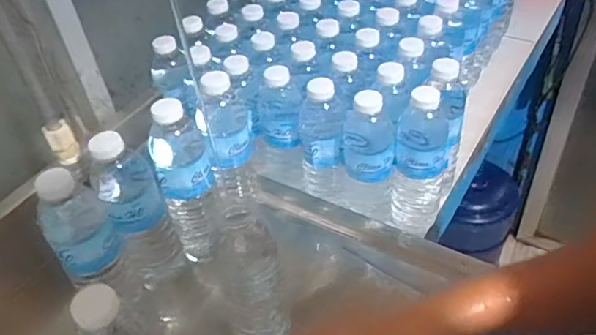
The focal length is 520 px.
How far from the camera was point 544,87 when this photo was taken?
4.121 feet

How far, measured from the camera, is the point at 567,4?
3.673ft

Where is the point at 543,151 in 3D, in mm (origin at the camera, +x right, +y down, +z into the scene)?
(688, -44, 1465)

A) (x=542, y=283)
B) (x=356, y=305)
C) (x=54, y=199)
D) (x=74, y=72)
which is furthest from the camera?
(x=74, y=72)

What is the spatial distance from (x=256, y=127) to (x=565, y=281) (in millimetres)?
432

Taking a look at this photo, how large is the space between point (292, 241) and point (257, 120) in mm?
171

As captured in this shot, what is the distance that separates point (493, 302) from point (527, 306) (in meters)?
0.024

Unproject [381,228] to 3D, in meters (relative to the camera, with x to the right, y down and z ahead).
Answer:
(0.104, 0.076, 0.653)

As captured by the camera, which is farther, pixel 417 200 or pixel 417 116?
pixel 417 200

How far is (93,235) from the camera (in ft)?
1.642

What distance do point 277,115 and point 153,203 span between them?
0.678ft

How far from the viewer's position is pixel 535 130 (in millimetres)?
1384

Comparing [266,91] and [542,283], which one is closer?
[542,283]

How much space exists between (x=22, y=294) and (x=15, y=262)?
0.043 metres

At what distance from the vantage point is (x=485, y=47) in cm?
92.8

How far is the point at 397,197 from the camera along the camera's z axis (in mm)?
695

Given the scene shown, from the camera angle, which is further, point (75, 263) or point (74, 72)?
point (74, 72)

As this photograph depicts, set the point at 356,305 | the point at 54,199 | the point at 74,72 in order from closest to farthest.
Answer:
the point at 54,199, the point at 356,305, the point at 74,72

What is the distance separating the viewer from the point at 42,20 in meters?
0.607

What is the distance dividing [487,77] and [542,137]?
0.604m

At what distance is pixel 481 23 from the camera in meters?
0.812

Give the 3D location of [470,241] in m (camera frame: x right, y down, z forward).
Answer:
(0.435, 0.185, 1.318)

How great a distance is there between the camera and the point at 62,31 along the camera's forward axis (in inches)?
24.76
